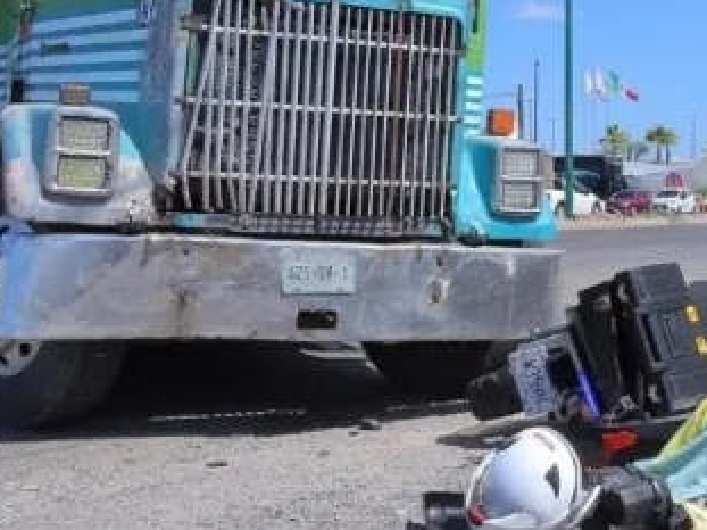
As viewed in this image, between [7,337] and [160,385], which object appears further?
[160,385]

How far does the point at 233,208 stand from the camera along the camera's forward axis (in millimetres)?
6274

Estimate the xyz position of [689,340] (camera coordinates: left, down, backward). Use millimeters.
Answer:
(-1323, 295, -5409)

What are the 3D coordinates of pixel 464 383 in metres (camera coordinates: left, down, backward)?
(-0.60, 0.64, -7.47)

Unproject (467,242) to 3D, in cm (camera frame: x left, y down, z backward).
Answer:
(-57, -11, -687)

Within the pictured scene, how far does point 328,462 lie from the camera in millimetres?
5781

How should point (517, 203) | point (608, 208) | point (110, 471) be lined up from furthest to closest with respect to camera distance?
point (608, 208) → point (517, 203) → point (110, 471)

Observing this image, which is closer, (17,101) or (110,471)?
(110,471)

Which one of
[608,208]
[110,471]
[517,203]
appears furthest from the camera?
[608,208]

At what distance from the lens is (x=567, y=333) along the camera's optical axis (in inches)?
222

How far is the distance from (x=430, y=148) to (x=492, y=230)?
56cm

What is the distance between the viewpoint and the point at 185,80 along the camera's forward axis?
242 inches

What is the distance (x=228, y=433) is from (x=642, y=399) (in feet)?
7.23

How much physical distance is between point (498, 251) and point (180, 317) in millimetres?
1656

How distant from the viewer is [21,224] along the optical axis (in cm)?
612

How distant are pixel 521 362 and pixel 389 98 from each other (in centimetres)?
157

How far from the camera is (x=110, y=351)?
6.28m

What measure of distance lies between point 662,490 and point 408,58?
9.58ft

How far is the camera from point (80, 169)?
19.6ft

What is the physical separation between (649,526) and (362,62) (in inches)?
116

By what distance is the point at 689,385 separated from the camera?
208 inches

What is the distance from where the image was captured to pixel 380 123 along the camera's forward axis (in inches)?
258
